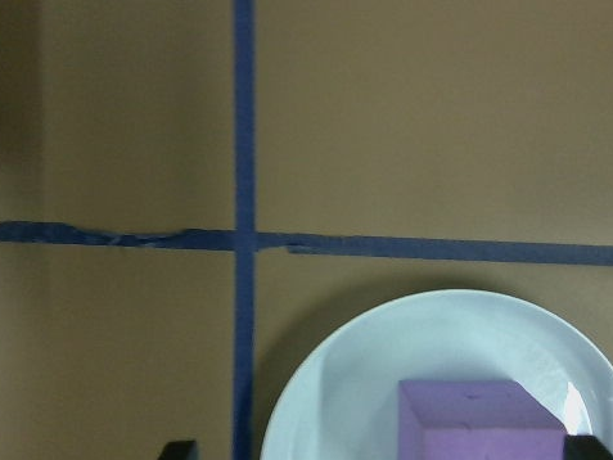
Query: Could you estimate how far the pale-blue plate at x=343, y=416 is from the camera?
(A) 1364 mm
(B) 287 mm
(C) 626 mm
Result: B
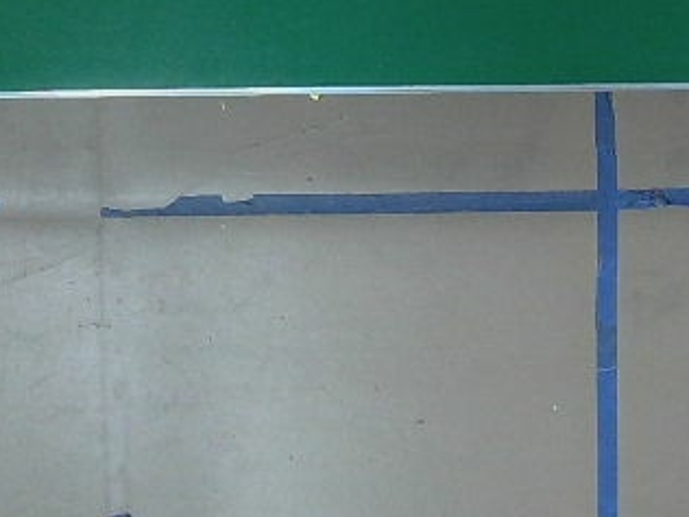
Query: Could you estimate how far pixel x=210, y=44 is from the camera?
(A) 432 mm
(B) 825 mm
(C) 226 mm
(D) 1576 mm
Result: A
